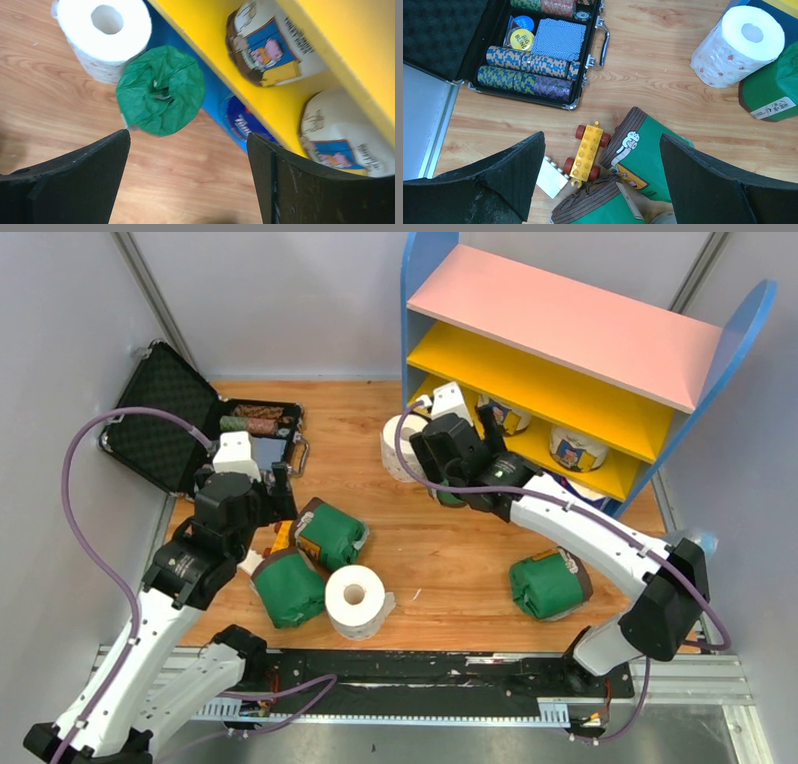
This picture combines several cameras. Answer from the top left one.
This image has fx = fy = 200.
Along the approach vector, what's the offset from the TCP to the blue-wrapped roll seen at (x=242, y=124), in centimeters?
The blue-wrapped roll seen at (x=242, y=124): 11.6 centimeters.

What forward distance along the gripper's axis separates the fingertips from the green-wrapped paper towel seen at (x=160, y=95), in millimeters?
Around 100 millimeters to go.

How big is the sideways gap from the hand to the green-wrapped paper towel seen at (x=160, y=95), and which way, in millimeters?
40 millimeters left to line up with the green-wrapped paper towel seen at (x=160, y=95).

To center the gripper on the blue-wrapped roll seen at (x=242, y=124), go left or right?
Easy: right.

